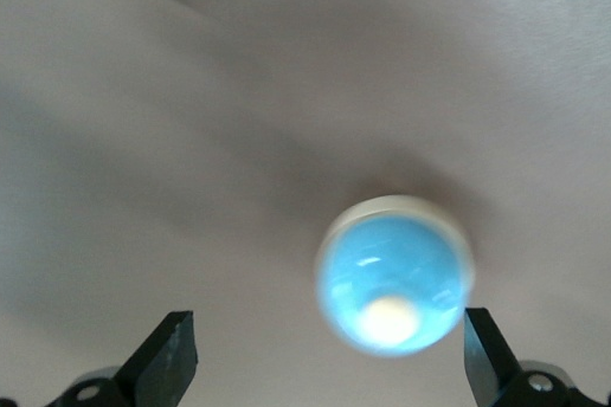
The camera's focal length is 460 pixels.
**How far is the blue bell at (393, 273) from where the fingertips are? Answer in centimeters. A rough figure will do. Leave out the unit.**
3

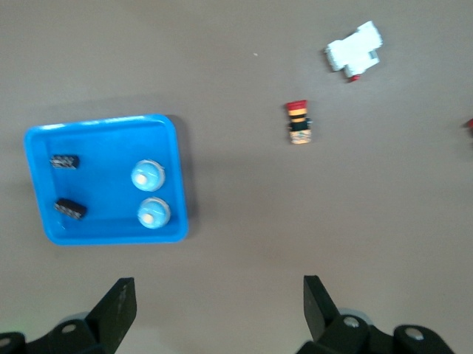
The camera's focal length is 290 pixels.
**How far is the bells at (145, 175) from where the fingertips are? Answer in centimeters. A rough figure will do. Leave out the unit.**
43

